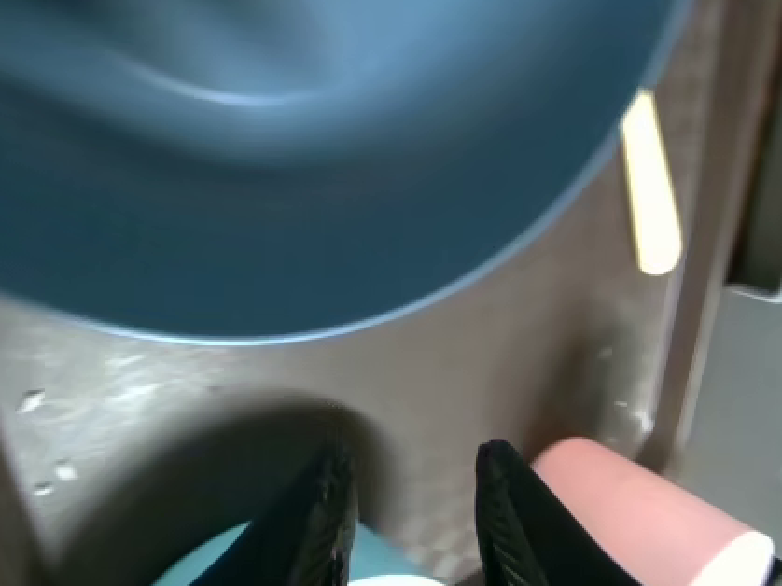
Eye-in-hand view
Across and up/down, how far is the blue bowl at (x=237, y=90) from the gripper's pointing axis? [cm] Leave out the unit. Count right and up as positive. [-4.1, 4.4]
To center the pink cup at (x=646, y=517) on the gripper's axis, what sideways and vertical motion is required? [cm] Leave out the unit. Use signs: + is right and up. [9.2, -11.8]
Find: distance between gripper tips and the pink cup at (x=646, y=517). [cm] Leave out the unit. 17.6
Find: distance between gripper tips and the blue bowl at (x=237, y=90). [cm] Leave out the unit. 10.0
